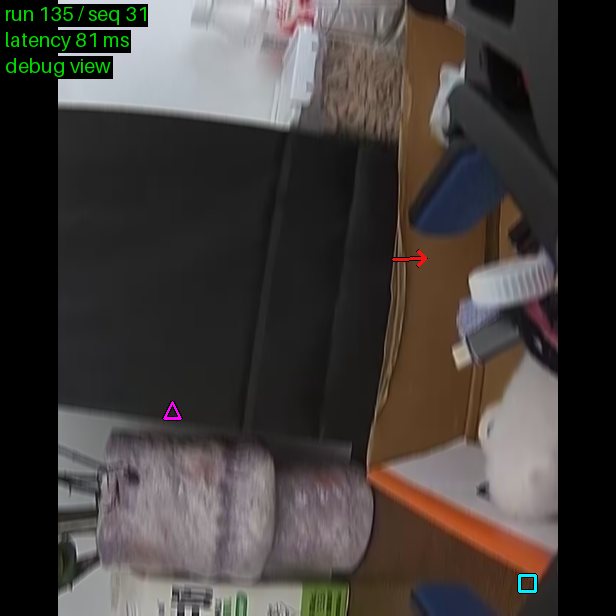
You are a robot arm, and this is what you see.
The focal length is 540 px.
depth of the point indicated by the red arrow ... 329mm.
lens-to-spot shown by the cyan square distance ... 247mm.
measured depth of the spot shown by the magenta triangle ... 425mm.
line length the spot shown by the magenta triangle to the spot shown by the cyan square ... 297mm.
